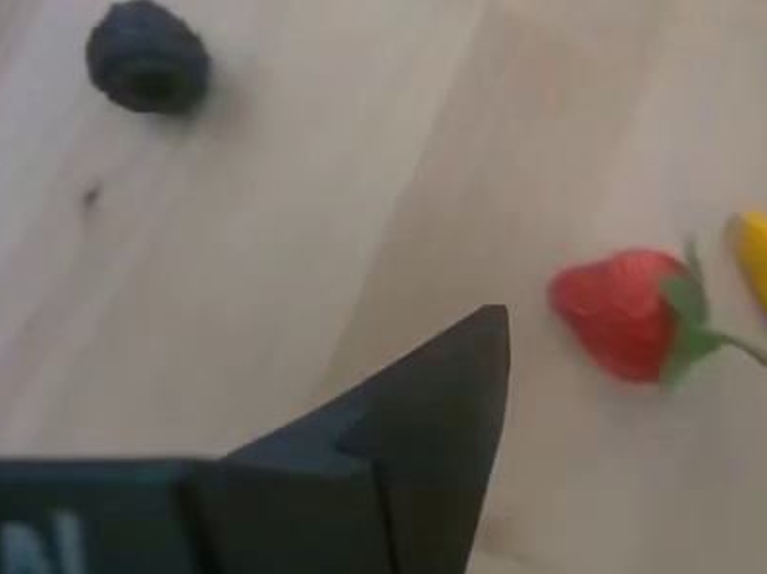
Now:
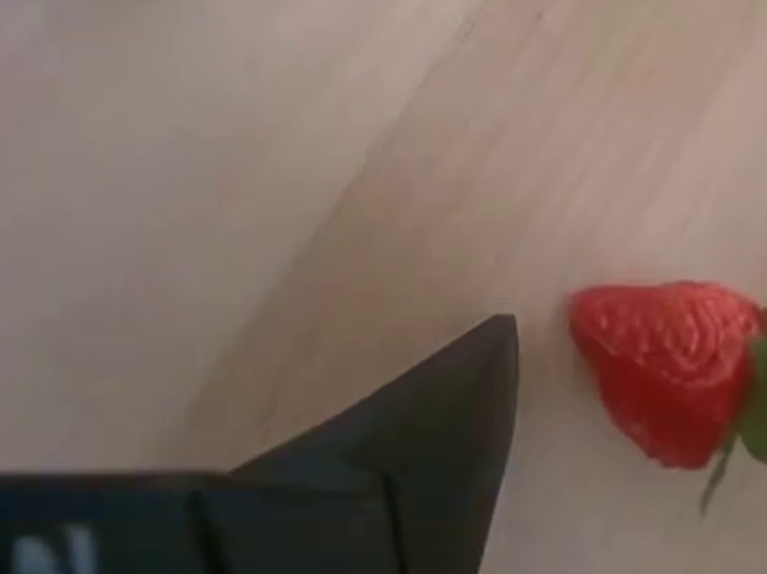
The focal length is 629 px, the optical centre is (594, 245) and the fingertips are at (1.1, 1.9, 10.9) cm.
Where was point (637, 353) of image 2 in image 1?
[598, 311]
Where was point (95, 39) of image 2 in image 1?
[216, 179]
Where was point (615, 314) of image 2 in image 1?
[580, 286]
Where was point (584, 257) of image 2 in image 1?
[562, 242]
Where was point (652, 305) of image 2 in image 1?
[604, 275]
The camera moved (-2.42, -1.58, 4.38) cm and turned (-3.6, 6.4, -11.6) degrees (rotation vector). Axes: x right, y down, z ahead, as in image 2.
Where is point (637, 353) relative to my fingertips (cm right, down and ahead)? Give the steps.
Same point in image 1: (598, 311)
Lens distortion: small
Without the rotation = (598, 311) rotated by (3.6, -6.4, 11.6) degrees = (519, 264)
Shift in x = 519 − 637 = -118 px
Pixels from centre = 519 − 594 = -75 px
Depth = (focal length × move right − pixels from centre × move ahead) / shift = (629 × (-2.42) − (-75) × 4.38) / (-118) = (-1522.18 − (-328.5)) / (-118) = -1193.68 / (-118) = 10.1 cm
Right of the camera = (x − centre x) × depth / focal length = (637 − 594) × 10.1 / 629 = 0.7 cm
Down from the camera = (y − centre y) × depth / focal length = (353 − 245) × 10.1 / 629 = 1.7 cm
From the fingertips = (right, down, depth) − fingertips = (0.7, 1.7, 10.1) − (1.1, 1.9, 10.9) = (-0.4, -0.2, -0.8) cm
Between the fingers? yes
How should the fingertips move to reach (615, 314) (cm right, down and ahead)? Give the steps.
Same point in image 1: (580, 286)
Lens distortion: small
Without the rotation = (580, 286) rotated by (3.6, -6.4, 11.6) degrees = (506, 236)
Shift in x = 506 − 615 = -109 px
Pixels from centre = 506 − 594 = -88 px
Depth = (focal length × move right − pixels from centre × move ahead) / shift = (629 × (-2.42) − (-88) × 4.38) / (-109) = (-1522.18 − (-385.44)) / (-109) = -1136.74 / (-109) = 10.4 cm
Right of the camera = (x − centre x) × depth / focal length = (615 − 594) × 10.4 / 629 = 0.3 cm
Down from the camera = (y − centre y) × depth / focal length = (314 − 245) × 10.4 / 629 = 1.1 cm
From the fingertips = (right, down, depth) − fingertips = (0.3, 1.1, 10.4) − (1.1, 1.9, 10.9) = (-0.8, -0.8, -0.5) cm
Between the fingers? yes
